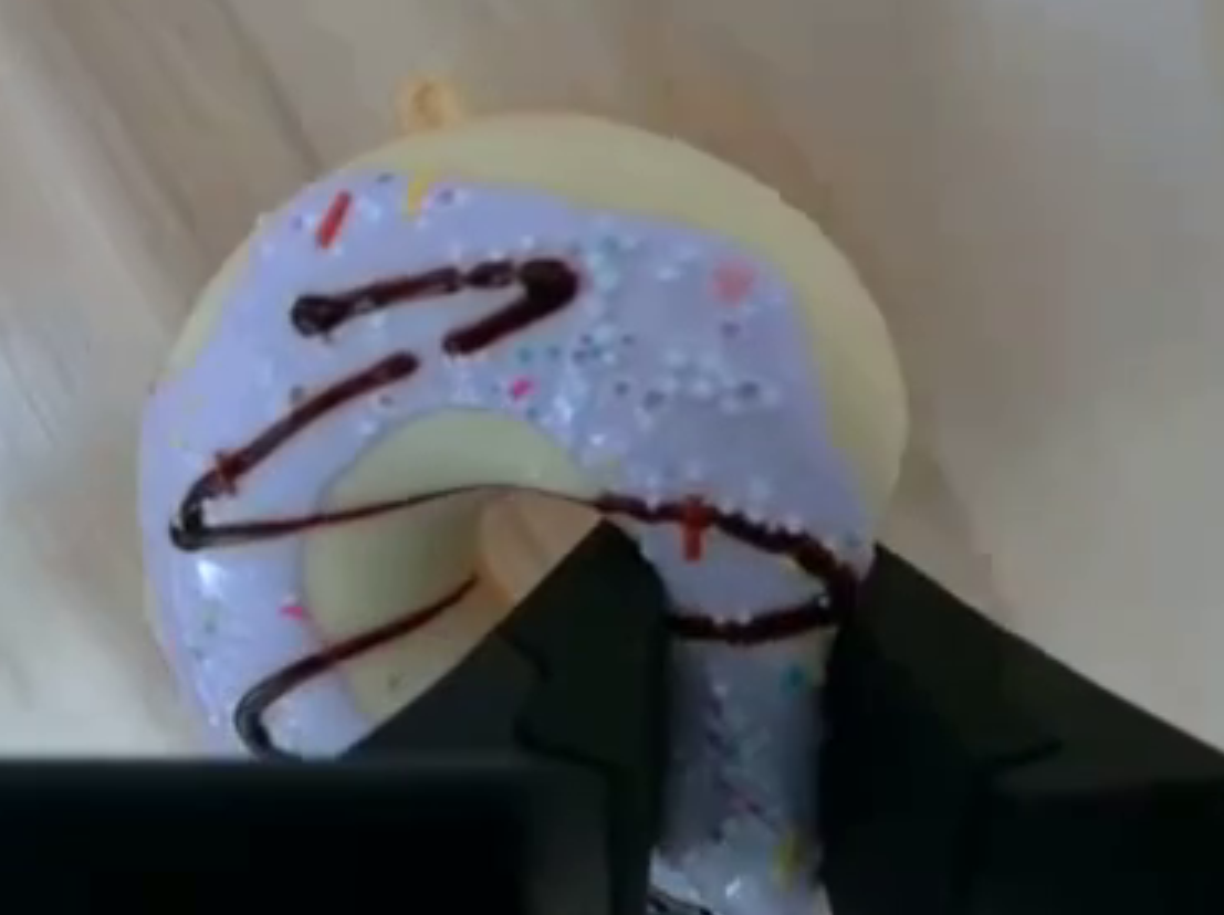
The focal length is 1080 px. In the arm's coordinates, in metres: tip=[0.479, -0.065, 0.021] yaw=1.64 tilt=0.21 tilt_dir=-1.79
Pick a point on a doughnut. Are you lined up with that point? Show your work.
Doughnut: pixel (522, 422)
Spot straight below the gripper: (725, 545)
Gap right in the image: about -0.016 m
Gap up in the image: about 0.019 m
Image right, in the arm's axes = (cos(yaw), sin(yaw)) = (cos(1.64), sin(1.64)) = (-0.069, 0.998)
Image up, in the arm's axes = (-sin(yaw), cos(yaw)) = (-0.998, -0.069)
Move = gap right * image right + gap up * image up = -0.016 * (-0.069, 0.998) + 0.019 * (-0.998, -0.069) = (-0.018, -0.017) m
New position = tip + move = (0.479, -0.065) + (-0.018, -0.017) = (0.461, -0.082) m
Distance to move = sqrt((-0.018)^2 + (-0.017)^2) = 0.025 m
Lined up (within 0.02 m)? 0.025 >= 0.02, so no
